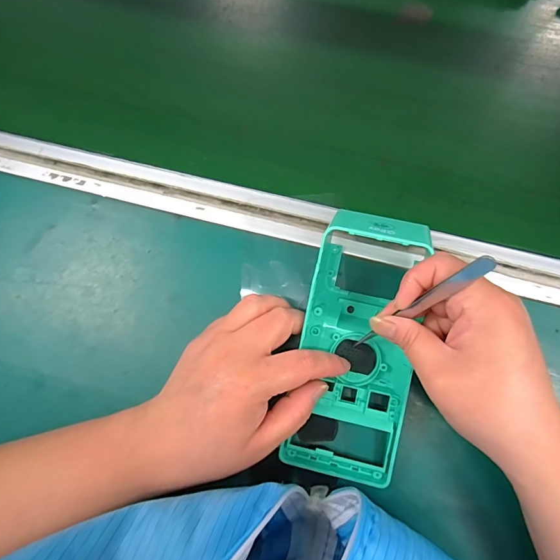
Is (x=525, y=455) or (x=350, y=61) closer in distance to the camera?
(x=525, y=455)

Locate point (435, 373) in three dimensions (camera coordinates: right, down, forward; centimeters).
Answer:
(8.7, 5.0, 20.1)

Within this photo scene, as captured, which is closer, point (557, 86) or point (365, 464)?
point (365, 464)

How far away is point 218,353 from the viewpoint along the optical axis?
0.840ft

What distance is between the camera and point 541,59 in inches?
12.69

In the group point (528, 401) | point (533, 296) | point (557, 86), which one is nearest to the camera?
point (528, 401)

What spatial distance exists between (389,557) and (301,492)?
70 mm

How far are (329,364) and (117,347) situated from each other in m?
0.177

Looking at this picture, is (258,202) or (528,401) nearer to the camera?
(528,401)

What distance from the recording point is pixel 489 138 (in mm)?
315

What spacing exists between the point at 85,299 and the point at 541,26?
522 mm

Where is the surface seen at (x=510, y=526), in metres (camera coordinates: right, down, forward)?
(0.159, 0.166, 0.252)

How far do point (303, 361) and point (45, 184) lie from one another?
0.997 feet

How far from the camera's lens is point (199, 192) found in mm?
348

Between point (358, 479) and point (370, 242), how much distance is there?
0.175 metres

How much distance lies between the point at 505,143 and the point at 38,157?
0.448 metres

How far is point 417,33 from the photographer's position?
1.145ft

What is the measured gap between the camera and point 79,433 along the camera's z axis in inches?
10.93

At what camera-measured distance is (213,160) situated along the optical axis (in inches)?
14.32

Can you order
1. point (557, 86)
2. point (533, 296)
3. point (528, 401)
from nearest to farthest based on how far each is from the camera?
point (528, 401) < point (533, 296) < point (557, 86)

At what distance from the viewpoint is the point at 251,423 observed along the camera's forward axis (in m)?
0.245

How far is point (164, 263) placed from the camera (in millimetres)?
344

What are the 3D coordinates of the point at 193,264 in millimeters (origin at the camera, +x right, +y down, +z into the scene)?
(-70, -16, 338)
